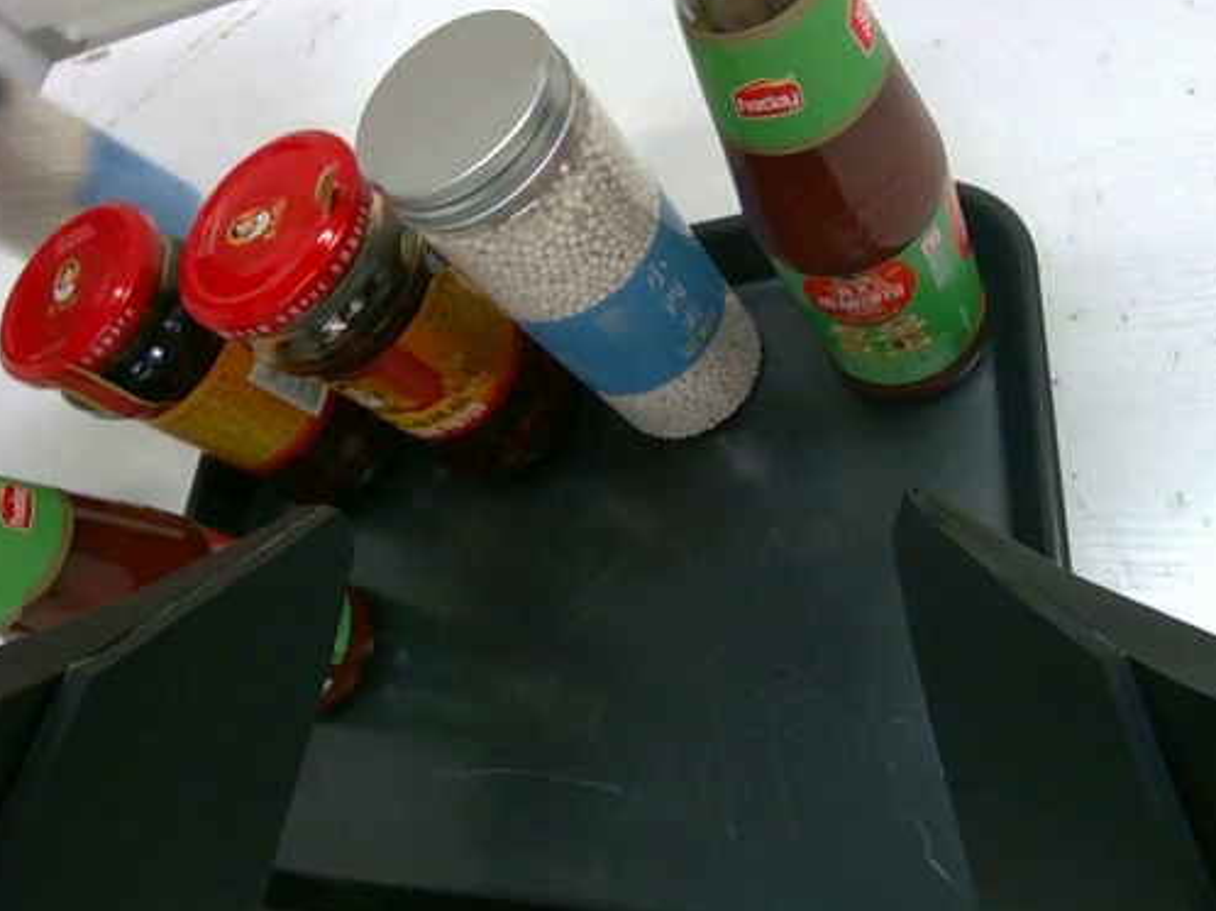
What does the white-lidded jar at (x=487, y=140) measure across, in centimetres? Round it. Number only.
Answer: 5
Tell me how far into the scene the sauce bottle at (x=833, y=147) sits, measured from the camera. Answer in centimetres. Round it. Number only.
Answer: 21
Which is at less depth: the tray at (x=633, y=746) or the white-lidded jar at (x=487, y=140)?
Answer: white-lidded jar
